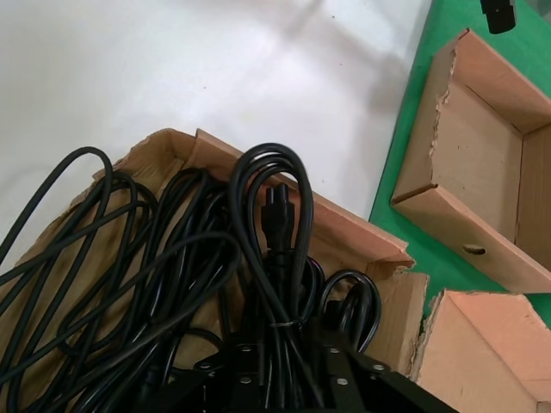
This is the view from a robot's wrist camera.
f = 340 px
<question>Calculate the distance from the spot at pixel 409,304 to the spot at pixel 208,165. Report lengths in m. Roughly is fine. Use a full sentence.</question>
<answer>From the spot at pixel 409,304 to the spot at pixel 208,165 it is 0.18m.</answer>
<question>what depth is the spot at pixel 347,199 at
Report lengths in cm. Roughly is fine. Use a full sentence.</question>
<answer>Looking through the camera, the spot at pixel 347,199 is about 32cm away.</answer>
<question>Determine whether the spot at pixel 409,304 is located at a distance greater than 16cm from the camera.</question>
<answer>yes</answer>
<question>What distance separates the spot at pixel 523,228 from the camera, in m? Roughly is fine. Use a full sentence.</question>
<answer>The spot at pixel 523,228 has a depth from the camera of 0.38m.</answer>
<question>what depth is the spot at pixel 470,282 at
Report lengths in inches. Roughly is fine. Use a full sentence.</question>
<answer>The estimated depth of the spot at pixel 470,282 from the camera is 13in.</answer>
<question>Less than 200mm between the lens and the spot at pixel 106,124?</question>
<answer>no</answer>
